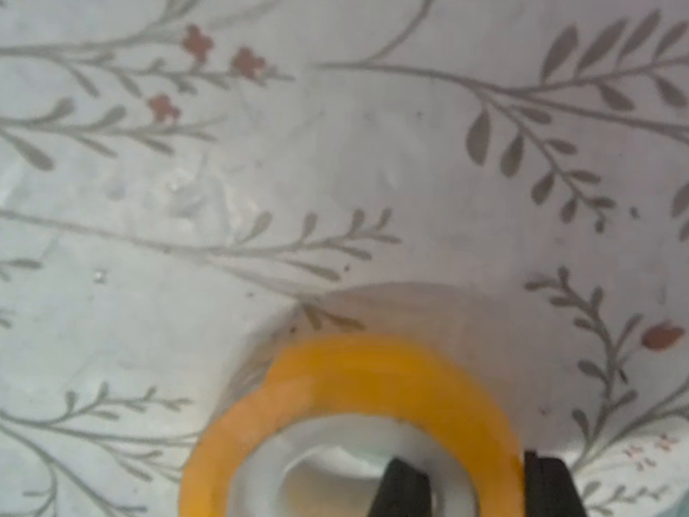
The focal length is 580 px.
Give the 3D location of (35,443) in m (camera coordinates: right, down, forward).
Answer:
(-0.051, 0.028, 0.121)

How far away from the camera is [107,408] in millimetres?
115

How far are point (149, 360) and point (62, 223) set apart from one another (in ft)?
0.082

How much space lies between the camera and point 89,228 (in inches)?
3.79

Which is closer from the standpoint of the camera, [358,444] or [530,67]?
[530,67]

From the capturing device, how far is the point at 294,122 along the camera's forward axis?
0.268 ft

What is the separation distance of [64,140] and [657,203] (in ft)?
0.277

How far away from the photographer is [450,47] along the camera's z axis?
2.85 inches

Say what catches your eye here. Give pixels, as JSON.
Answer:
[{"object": "yellow-orange transparent tape ring", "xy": [280, 410]}]

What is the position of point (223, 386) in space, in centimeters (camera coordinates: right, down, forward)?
(-1.9, 1.9, 10.9)

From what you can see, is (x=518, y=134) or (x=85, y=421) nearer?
(x=518, y=134)

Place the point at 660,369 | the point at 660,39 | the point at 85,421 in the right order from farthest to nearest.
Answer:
the point at 85,421, the point at 660,369, the point at 660,39

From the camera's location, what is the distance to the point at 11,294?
0.105 metres

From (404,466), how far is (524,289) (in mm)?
31

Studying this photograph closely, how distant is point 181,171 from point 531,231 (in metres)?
0.051

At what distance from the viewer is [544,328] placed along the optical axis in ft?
0.305

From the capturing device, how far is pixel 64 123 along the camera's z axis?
88mm

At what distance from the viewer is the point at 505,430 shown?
0.310ft
